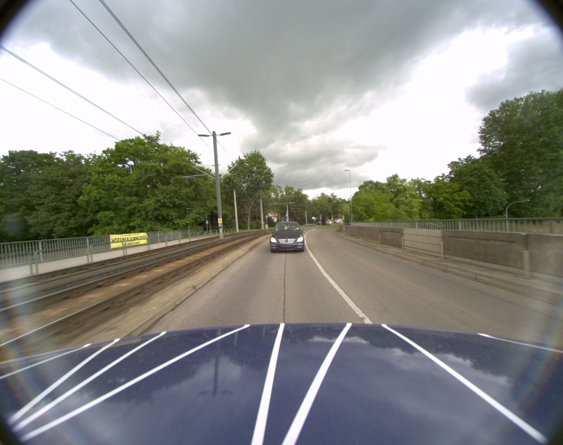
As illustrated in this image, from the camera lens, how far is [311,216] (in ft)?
262

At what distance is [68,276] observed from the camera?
282 inches

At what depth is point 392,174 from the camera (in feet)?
151

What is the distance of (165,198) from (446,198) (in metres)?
60.4

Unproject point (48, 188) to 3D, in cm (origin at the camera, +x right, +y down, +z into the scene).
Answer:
(-3215, -501, 2710)

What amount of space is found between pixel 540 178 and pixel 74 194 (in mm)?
96453

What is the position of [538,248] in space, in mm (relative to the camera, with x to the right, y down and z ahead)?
(4849, 440, 3748)

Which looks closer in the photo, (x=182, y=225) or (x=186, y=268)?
(x=186, y=268)

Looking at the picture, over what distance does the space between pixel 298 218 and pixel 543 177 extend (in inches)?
2794

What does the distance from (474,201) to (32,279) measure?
3165 inches

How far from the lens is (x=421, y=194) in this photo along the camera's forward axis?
1984 inches

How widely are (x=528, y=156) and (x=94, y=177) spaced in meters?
89.9

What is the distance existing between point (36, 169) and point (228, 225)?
104 ft

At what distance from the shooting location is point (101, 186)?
24257 millimetres

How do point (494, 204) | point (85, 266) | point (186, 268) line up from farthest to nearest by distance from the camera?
point (494, 204)
point (85, 266)
point (186, 268)

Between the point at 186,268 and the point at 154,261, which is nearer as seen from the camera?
the point at 186,268

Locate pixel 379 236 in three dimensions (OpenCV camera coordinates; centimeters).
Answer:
(515, 66, 1055)

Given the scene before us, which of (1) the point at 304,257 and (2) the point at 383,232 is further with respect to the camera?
(2) the point at 383,232

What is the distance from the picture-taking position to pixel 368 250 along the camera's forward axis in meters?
9.45

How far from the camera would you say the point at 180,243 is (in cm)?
1845

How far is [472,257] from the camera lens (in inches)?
202

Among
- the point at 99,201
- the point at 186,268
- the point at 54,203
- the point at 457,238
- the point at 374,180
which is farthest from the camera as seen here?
the point at 374,180

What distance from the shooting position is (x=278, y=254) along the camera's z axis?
9.02 meters
